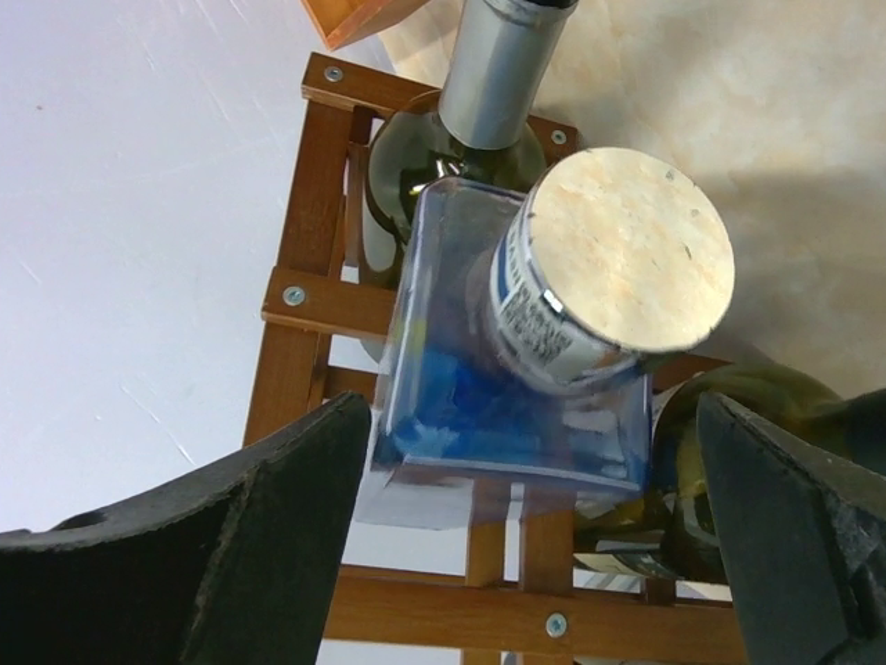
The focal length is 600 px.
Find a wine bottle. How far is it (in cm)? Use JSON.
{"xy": [458, 135], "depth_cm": 19.4}
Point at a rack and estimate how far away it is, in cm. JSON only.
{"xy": [483, 615], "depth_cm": 20.6}
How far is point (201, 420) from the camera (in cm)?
35.6
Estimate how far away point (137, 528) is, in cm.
6.7
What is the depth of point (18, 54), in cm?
29.8
